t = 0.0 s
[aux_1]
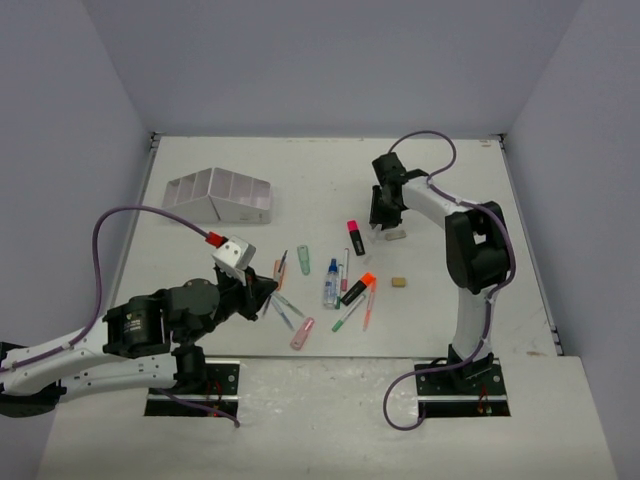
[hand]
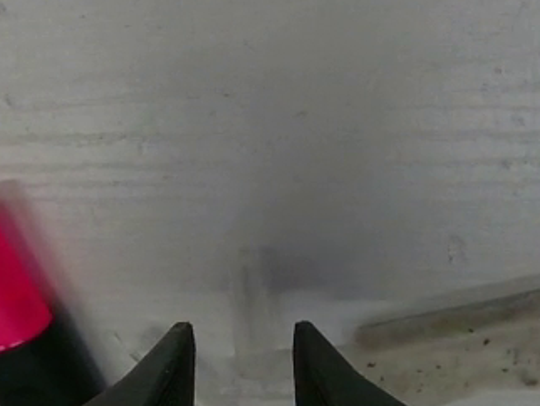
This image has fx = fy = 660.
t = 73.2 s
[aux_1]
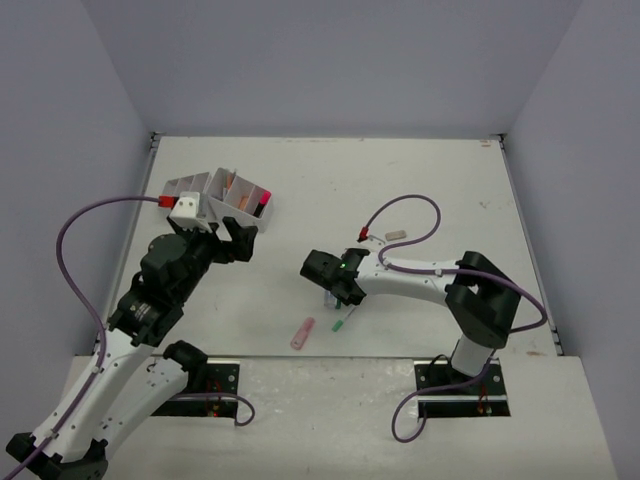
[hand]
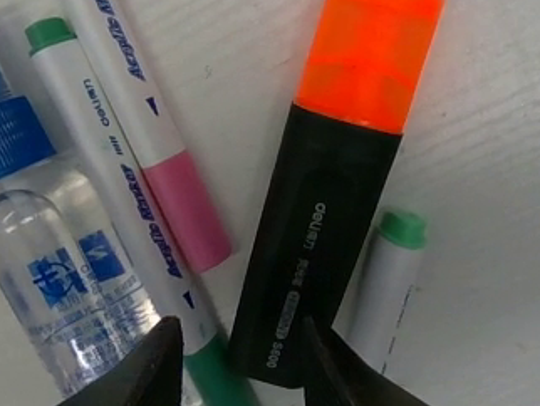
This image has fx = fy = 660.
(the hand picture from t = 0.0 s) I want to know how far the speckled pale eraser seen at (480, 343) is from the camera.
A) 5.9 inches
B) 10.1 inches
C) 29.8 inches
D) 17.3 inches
A) 5.9 inches

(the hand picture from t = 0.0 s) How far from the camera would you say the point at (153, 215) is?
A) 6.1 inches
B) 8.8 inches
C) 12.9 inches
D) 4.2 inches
A) 6.1 inches

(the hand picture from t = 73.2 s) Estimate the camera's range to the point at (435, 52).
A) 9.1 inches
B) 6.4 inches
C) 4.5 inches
B) 6.4 inches

